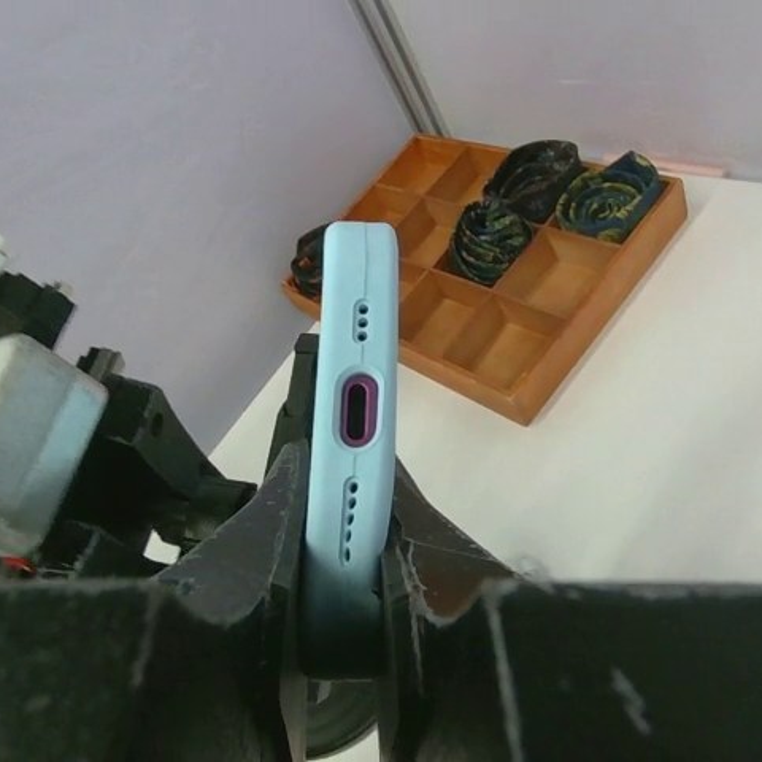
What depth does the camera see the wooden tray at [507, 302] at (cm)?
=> 63.6
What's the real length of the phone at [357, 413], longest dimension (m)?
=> 0.069
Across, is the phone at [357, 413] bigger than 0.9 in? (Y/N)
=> N.
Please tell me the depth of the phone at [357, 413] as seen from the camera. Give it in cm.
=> 10.2
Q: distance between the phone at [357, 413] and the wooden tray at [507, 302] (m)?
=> 0.559
